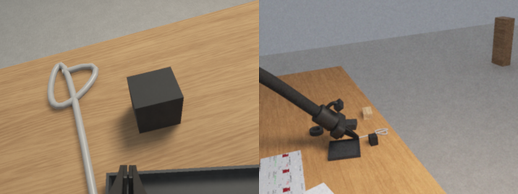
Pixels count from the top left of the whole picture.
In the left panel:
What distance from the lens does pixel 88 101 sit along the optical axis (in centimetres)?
20.5

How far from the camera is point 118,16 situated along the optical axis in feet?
4.38

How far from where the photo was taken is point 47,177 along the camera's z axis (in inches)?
6.57

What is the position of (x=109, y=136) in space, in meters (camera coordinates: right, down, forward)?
(-0.016, 0.032, 0.181)

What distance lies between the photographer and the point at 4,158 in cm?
18.1

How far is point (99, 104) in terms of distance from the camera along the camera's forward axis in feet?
0.66

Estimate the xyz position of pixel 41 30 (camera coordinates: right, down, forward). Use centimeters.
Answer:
(-51.4, -38.9, 135.1)

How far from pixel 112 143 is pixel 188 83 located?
0.09 m

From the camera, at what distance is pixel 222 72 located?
20.7 cm

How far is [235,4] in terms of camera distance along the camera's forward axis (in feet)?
4.15

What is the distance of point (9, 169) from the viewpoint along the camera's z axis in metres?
0.17

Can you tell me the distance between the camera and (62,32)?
4.303 feet

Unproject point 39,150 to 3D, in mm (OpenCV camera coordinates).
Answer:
(-72, 43, 181)
